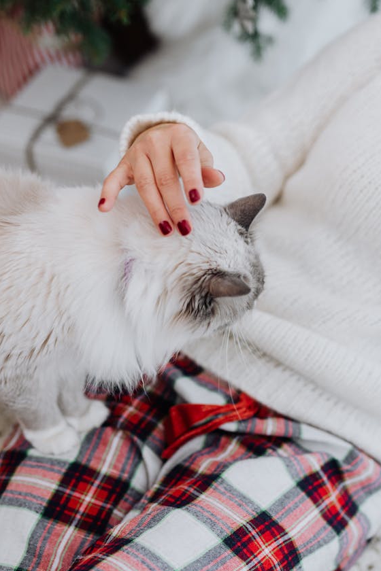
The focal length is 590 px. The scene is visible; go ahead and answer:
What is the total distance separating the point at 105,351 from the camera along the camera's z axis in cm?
73

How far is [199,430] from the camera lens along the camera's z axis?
36.0 inches

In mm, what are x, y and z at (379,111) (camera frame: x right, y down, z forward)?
(304, -281, 946)

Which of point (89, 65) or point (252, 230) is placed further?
point (89, 65)

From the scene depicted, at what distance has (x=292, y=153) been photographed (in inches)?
42.1

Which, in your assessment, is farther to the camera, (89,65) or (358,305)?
(89,65)

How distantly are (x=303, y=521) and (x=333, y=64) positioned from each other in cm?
77

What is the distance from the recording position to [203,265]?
706 millimetres

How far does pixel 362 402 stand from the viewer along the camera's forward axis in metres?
0.92

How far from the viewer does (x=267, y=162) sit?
1.05 metres

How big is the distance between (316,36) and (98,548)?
4.77 ft

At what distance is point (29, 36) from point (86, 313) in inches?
52.0

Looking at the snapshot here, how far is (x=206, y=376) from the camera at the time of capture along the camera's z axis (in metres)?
0.99

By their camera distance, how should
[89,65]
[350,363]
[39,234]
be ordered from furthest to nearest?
[89,65]
[350,363]
[39,234]

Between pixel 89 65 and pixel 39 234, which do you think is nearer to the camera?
pixel 39 234

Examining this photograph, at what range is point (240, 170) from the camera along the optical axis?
39.9 inches

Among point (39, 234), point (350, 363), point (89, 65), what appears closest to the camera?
point (39, 234)

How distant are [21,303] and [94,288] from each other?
0.09 m

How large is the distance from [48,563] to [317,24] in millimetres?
1491

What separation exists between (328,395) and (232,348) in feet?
0.56

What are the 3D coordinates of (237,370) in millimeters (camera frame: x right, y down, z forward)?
(78, 139, 963)

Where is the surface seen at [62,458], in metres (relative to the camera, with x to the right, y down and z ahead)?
(-0.20, 0.27, 0.90)

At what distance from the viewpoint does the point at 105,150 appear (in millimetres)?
1510
